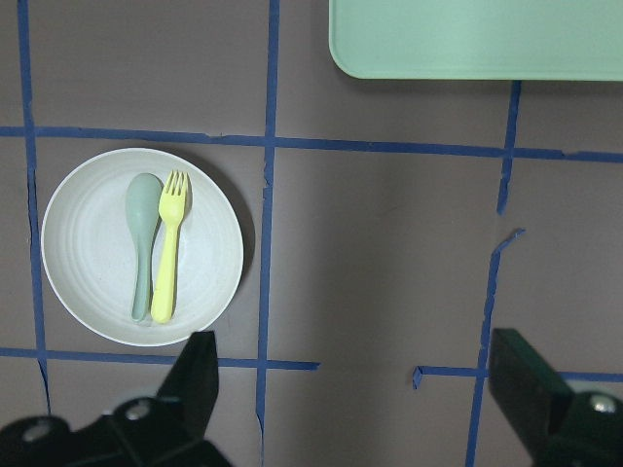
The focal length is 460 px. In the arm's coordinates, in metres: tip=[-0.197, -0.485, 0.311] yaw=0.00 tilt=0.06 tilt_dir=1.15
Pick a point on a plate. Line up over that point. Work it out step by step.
Plate: at (88, 253)
Where the gripper would land: (329, 225)
Offset right in the image ≈ -0.250 m
Offset up in the image ≈ -0.025 m
Image right, in the arm's axes = (cos(yaw), sin(yaw)) = (cos(0.00), sin(0.00)) = (1.000, 0.000)
Image up, in the arm's axes = (-sin(yaw), cos(yaw)) = (0.000, 1.000)
Move = offset right * image right + offset up * image up = -0.250 * (1.000, 0.000) + (-0.025) * (0.000, 1.000) = (-0.250, -0.025) m
Goal = tip + move = (-0.197, -0.485) + (-0.250, -0.025) = (-0.447, -0.510) m
Length of the move = sqrt((-0.250)^2 + (-0.025)^2) = 0.251 m
Lined up before moving (within 0.02 m)? 0.251 >= 0.02, so no
